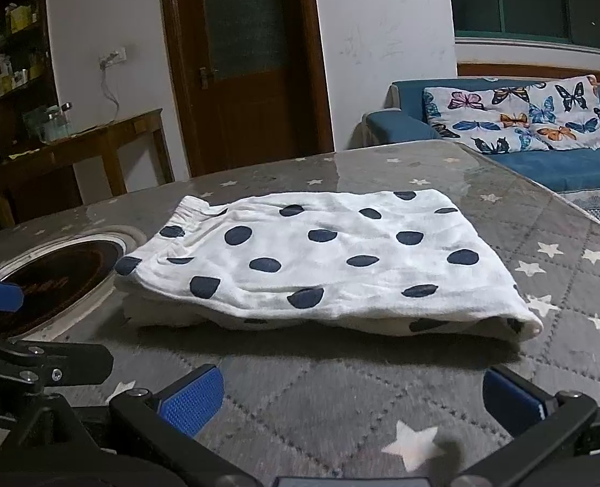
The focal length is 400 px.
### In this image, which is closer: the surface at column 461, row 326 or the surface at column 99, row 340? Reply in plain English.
In the depth comparison of the surface at column 461, row 326 and the surface at column 99, row 340, the closer one is the surface at column 461, row 326.

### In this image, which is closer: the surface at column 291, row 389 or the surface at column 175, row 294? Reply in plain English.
In the depth comparison of the surface at column 291, row 389 and the surface at column 175, row 294, the closer one is the surface at column 291, row 389.

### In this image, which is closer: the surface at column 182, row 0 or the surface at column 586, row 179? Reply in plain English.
In the depth comparison of the surface at column 182, row 0 and the surface at column 586, row 179, the closer one is the surface at column 586, row 179.

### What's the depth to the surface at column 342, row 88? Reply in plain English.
The camera sees the surface at column 342, row 88 at a depth of 84.9 inches.

